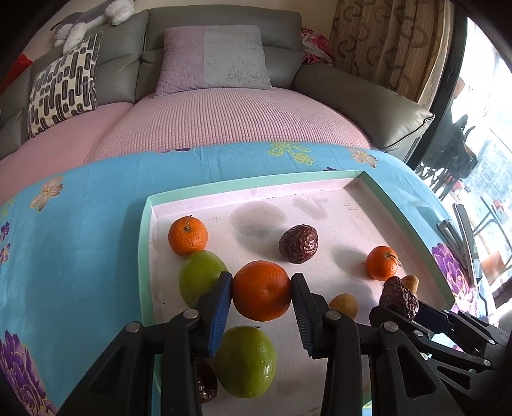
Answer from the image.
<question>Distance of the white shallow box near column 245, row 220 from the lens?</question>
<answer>7.7 inches</answer>
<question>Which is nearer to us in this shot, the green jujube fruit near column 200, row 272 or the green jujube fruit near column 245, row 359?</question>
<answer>The green jujube fruit near column 245, row 359</answer>
